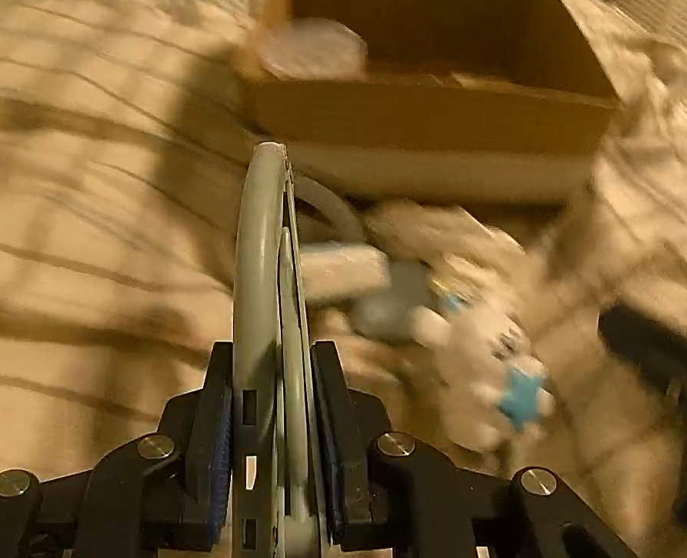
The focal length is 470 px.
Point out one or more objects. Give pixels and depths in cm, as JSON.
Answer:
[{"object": "open cardboard box", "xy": [431, 102], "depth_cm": 22.4}, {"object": "white-and-blue plush toy", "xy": [499, 370], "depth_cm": 18.0}, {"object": "pale packet", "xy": [344, 267], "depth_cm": 21.5}]

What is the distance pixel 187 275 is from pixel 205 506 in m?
0.153

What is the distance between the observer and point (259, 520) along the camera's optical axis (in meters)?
0.081

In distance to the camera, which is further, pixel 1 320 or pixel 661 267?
pixel 661 267

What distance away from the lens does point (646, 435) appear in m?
0.161

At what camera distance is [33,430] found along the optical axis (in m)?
0.123

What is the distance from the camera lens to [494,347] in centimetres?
18.4

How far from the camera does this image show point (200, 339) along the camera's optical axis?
0.183 meters

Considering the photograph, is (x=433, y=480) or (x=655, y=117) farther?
(x=655, y=117)

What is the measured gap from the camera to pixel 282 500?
0.086 m

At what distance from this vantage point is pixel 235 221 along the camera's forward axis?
0.270 meters

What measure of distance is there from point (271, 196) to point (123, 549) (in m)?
0.080

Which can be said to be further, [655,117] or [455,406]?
[655,117]

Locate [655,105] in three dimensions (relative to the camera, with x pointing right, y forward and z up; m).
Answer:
(0.275, 0.322, 0.137)

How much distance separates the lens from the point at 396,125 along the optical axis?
235 mm

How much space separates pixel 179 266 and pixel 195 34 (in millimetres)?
248

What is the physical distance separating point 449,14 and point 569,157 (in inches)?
7.30

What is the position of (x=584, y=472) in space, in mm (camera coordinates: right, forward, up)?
(101, 166, -80)
